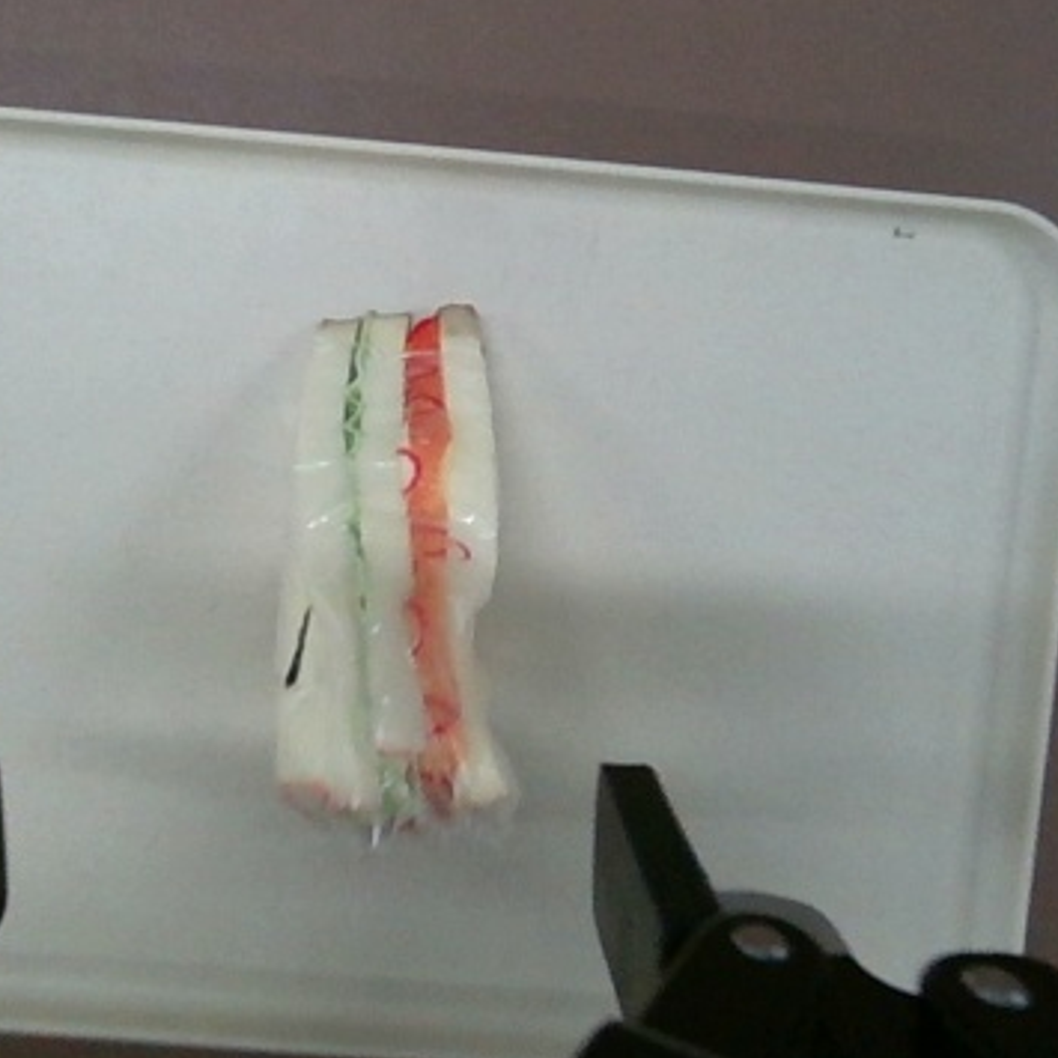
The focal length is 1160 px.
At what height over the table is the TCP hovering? 166 millimeters.
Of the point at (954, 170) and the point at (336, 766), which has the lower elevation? The point at (954, 170).
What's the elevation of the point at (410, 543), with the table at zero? 60 millimeters.
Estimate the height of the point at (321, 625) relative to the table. 57 millimeters.
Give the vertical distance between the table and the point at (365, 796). 69 millimeters.
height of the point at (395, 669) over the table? 65 millimeters.
